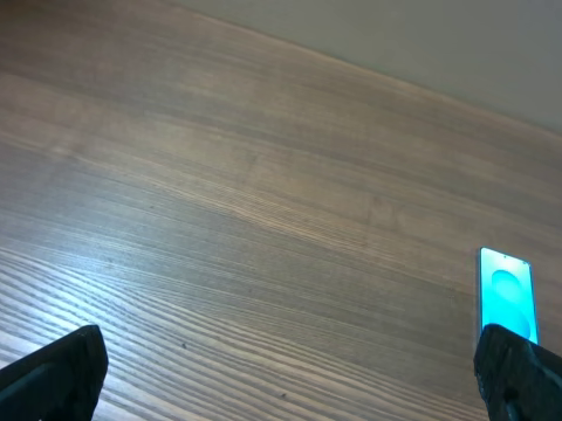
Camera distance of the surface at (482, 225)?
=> 0.508 m
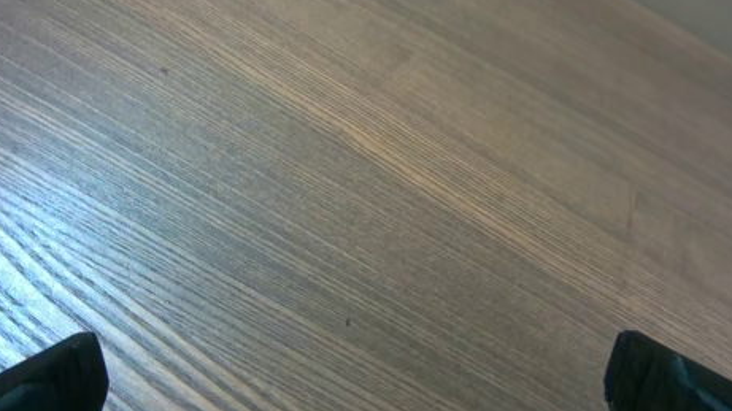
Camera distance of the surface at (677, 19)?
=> 0.499 m
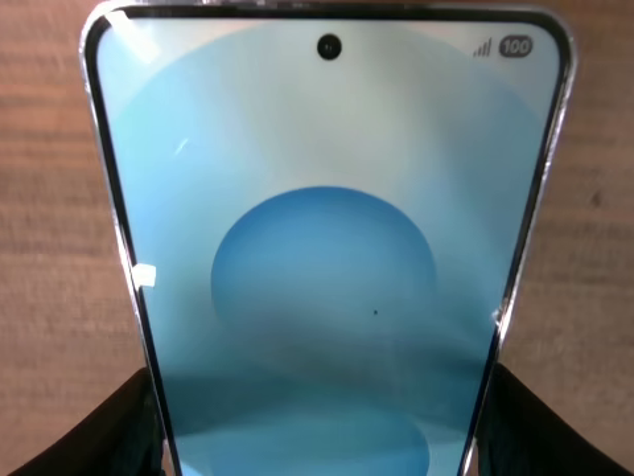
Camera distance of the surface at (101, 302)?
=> 0.091 m
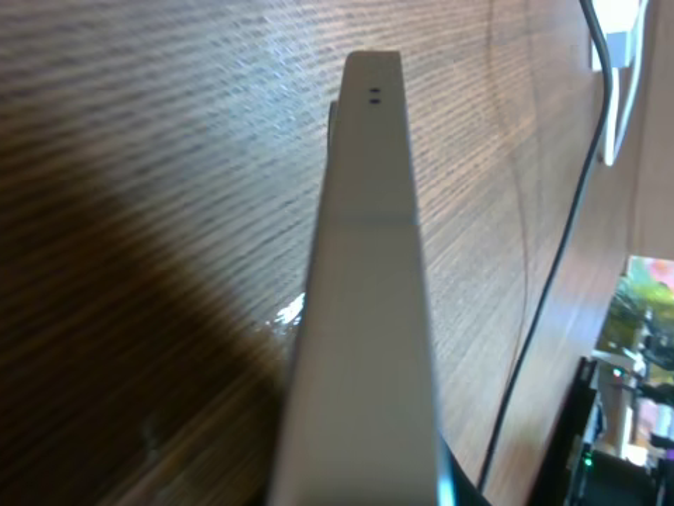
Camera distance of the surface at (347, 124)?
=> 0.076 m
